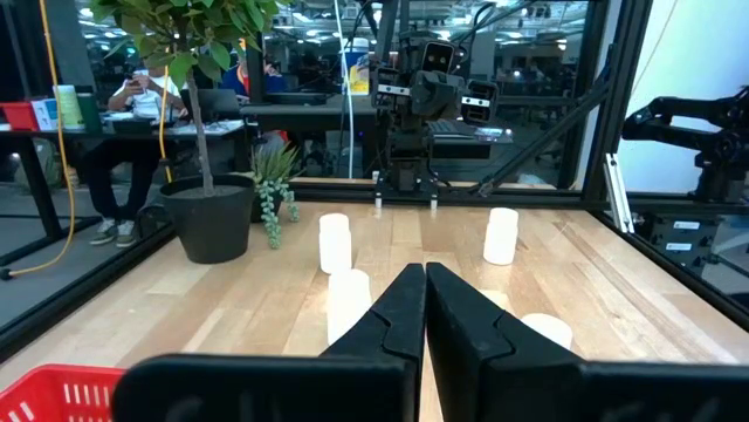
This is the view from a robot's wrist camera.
What's the sideways correction so the jaws line up with the basket at pixel <61, 393>? [cm]
22.0 cm left.
Is the gripper going to be short of the basket at pixel <61, 393> even after moving 20 cm in the direction it points?
Nope.
which way to nudge the arm for the dark pot at pixel <208, 218>, left or right
Left.
